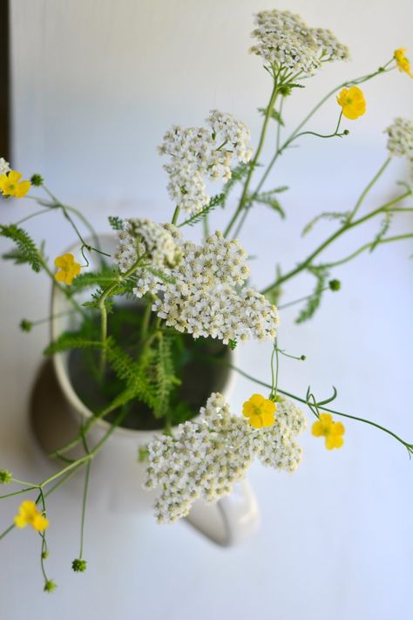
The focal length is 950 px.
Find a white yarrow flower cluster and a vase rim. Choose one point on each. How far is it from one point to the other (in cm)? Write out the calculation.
White yarrow flower cluster: at (218, 454), depth: about 33.9 cm
Vase rim: at (64, 372), depth: about 40.7 cm
Difference across the image: about 6.9 cm
Depth difference = 40.7 - 33.9 = 6.8 cm
Distance = sqrt(difference across the image^2 + depth difference^2) = sqrt(6.9^2 + 6.8^2) = 9.7 cm
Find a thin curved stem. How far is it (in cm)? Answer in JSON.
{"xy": [331, 240], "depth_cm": 38.4}
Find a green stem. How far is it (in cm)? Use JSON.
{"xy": [255, 158], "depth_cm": 36.4}
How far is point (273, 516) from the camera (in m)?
0.49
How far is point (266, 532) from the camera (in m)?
0.49
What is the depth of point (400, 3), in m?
0.47
